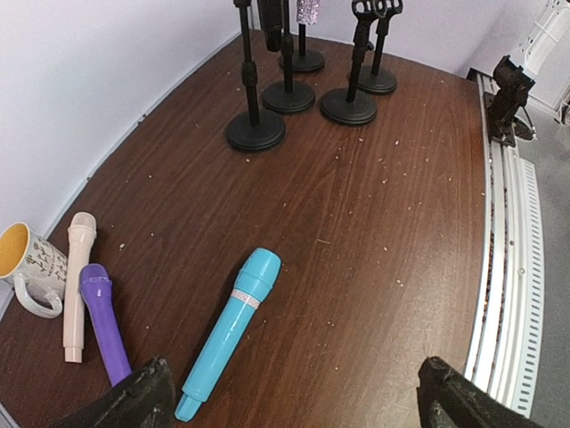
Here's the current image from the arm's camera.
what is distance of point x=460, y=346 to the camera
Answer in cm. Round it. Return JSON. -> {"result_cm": 33}
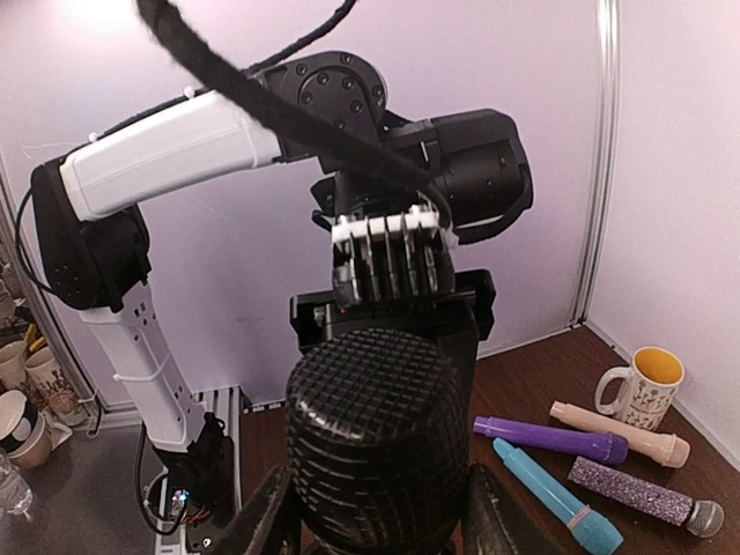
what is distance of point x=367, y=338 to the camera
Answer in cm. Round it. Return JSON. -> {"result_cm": 9}
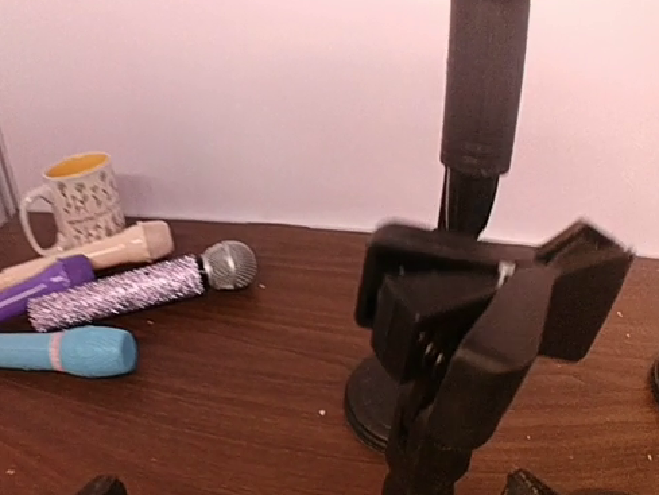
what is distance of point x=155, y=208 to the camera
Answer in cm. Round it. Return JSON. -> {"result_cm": 66}
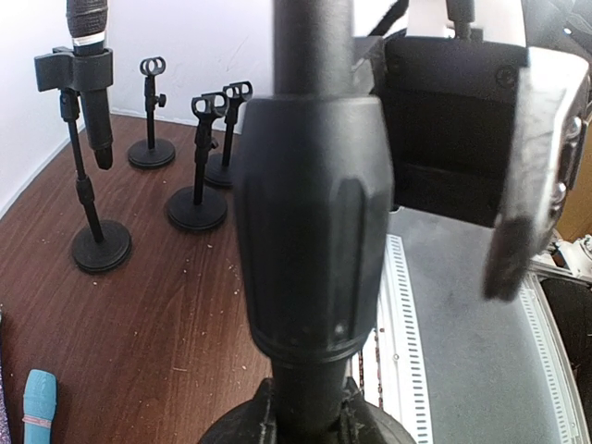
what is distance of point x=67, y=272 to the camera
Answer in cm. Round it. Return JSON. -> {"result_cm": 40}
